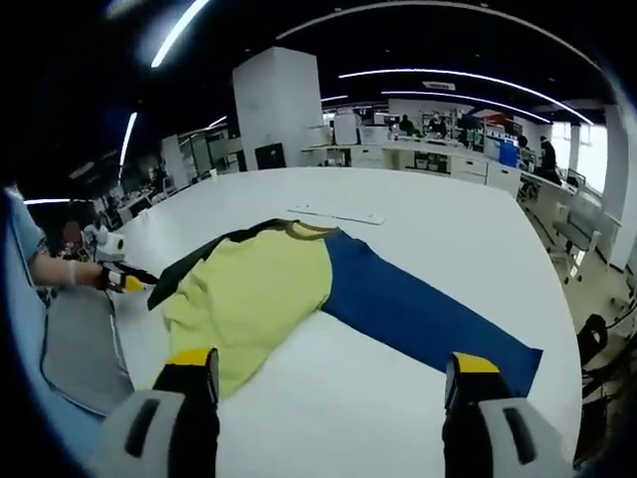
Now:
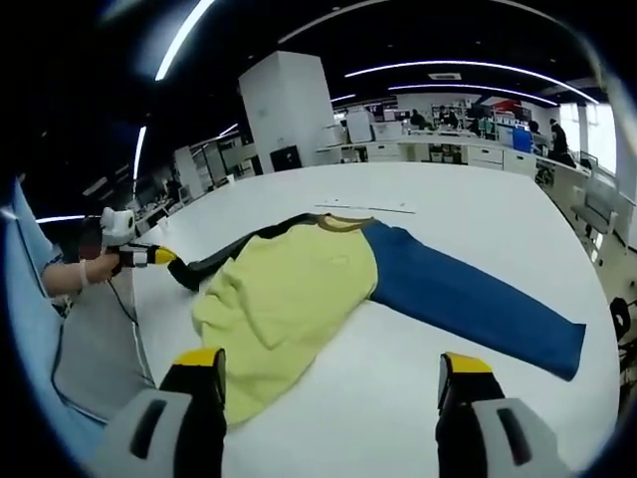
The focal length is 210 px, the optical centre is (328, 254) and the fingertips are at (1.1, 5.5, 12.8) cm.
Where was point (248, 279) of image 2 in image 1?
[214, 281]
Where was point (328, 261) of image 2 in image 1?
[289, 268]
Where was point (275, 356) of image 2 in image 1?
[231, 355]
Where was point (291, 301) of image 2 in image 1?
[250, 305]
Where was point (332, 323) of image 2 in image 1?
[284, 328]
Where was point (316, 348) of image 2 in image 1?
[267, 350]
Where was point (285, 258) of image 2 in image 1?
[250, 263]
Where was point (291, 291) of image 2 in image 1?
[251, 296]
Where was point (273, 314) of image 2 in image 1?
[233, 316]
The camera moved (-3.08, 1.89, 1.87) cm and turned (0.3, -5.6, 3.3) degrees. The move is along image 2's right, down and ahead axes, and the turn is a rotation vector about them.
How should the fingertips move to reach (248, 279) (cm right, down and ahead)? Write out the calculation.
Same point in image 1: (214, 281)
Lens distortion: too large to triangulate
Depth ~ 30.2 cm
Right of the camera ~ -12.3 cm
Down from the camera ~ 3.7 cm
Offset = (right, down, depth) - fingertips = (-12.3, 3.7, 30.2) - (1.1, 5.5, 12.8) = (-13.4, -1.8, 17.4) cm
Is that point where the fingertips would close? no
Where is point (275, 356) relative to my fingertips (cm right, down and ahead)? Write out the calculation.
Same point in image 1: (231, 355)
Lens distortion: too large to triangulate
Depth ~ 20.7 cm
Right of the camera ~ -5.9 cm
Down from the camera ~ 11.1 cm
Offset = (right, down, depth) - fingertips = (-5.9, 11.1, 20.7) - (1.1, 5.5, 12.8) = (-7.0, 5.6, 7.9) cm
Is that point where the fingertips would close? no
